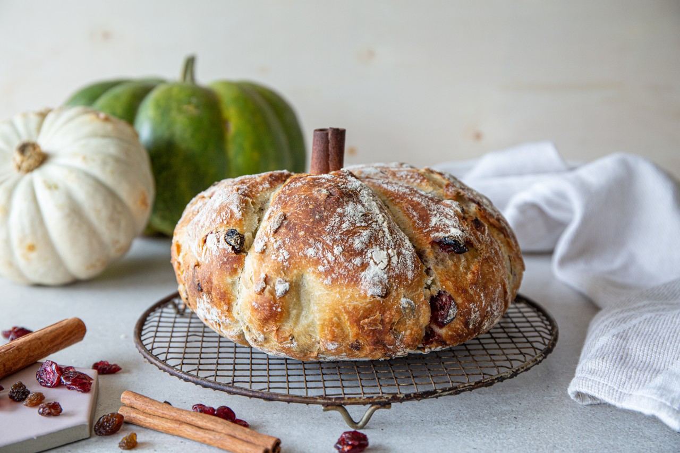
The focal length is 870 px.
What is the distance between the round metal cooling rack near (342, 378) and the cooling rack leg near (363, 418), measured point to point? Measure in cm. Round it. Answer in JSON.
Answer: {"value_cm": 5}
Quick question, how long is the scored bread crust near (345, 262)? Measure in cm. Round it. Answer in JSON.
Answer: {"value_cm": 20}
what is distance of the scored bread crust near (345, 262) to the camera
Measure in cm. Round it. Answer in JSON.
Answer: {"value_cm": 48}
